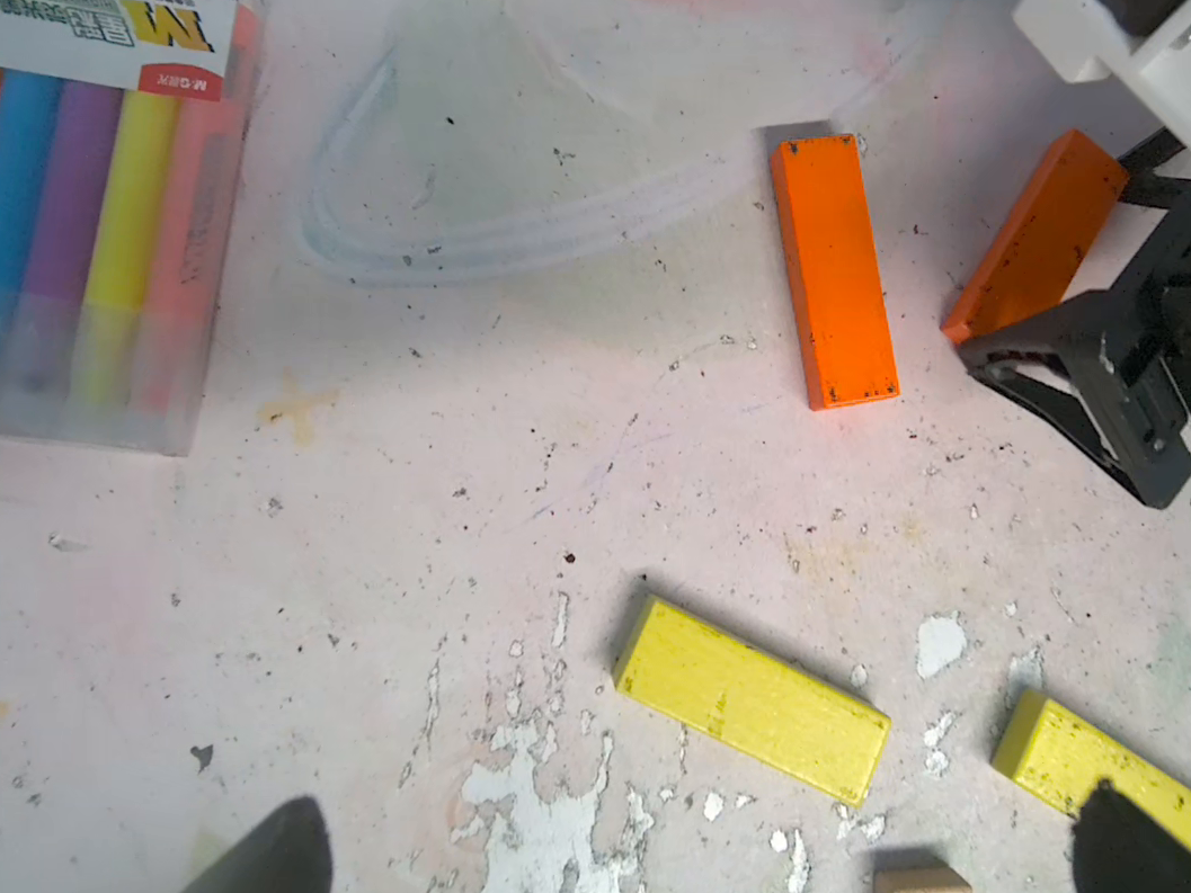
| the yellow block near x=691, y=670 distance to camera | 10 inches |
| approx. length of the yellow block near x=691, y=670 | 4 inches |
